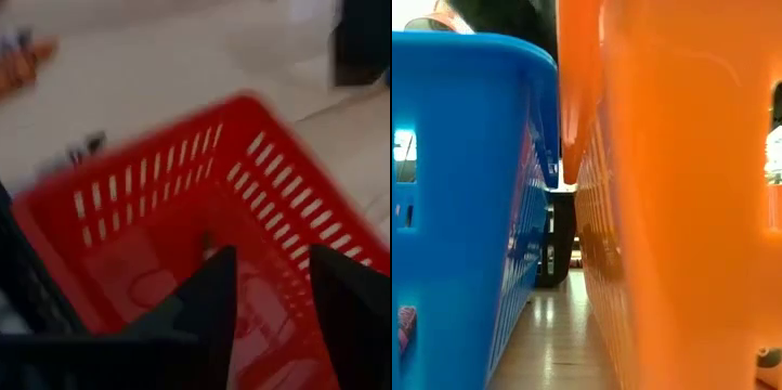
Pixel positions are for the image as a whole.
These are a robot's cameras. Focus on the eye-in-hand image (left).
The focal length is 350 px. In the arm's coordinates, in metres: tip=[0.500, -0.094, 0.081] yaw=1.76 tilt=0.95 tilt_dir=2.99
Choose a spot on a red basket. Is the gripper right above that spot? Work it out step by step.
Red basket: pixel (220, 217)
Where the gripper would land: (199, 309)
Gap right in the image ≈ 0.007 m
Gap up in the image ≈ 0.049 m
Image right, in the arm's axes = (cos(yaw), sin(yaw)) = (cos(1.76), sin(1.76)) = (-0.188, 0.982)
Image up, in the arm's axes = (-sin(yaw), cos(yaw)) = (-0.982, -0.188)
Move = gap right · image right + gap up · image up = 0.007 · (-0.188, 0.982) + 0.049 · (-0.982, -0.188) = (-0.049, -0.002) m
New position = tip + move = (0.500, -0.094) + (-0.049, -0.002) = (0.451, -0.096) m
Length of the move = √((-0.049)² + (-0.002)²) = 0.049 m
Lined up (within 0.02 m)? 0.049 ≥ 0.02, so no
